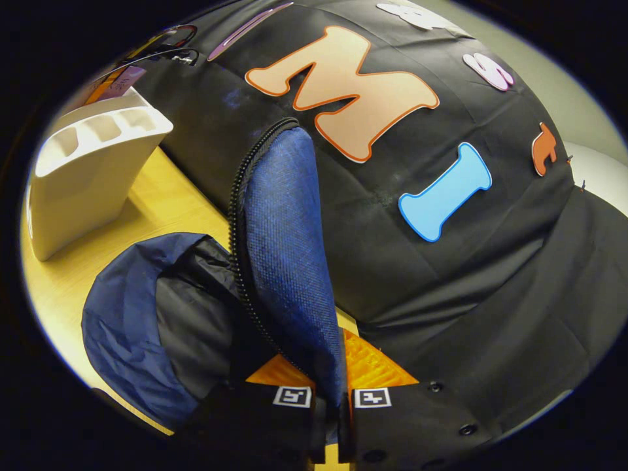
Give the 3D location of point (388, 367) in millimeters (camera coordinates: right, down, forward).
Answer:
(36, 76, 82)

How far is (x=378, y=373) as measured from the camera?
7.9cm

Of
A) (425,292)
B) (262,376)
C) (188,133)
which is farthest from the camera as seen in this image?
(425,292)

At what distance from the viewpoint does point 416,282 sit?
1.780ft

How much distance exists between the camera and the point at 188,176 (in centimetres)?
50.1

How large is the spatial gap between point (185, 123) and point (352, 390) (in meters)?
0.677

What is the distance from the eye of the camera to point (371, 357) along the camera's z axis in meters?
0.093

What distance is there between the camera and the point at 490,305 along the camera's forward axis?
1.763 ft

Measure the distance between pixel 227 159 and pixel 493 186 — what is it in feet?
2.362

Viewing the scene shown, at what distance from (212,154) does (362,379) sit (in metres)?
0.559

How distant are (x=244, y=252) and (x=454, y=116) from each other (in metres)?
0.573

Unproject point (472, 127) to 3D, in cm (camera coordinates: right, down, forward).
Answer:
(40.1, -32.9, 36.0)

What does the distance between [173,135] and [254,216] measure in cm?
60.7

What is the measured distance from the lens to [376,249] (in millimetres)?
511

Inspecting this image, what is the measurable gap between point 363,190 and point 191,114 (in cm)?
53.1

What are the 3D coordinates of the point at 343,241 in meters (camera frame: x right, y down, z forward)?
(0.071, 0.015, 0.509)

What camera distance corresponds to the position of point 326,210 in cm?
48.1

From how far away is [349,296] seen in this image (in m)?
0.576

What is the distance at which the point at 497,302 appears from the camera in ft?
1.702

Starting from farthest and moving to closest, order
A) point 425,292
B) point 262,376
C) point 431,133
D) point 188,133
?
1. point 425,292
2. point 188,133
3. point 431,133
4. point 262,376

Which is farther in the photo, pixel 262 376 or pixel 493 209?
pixel 493 209

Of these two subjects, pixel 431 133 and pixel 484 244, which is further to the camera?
pixel 484 244

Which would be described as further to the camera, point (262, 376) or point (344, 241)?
point (344, 241)
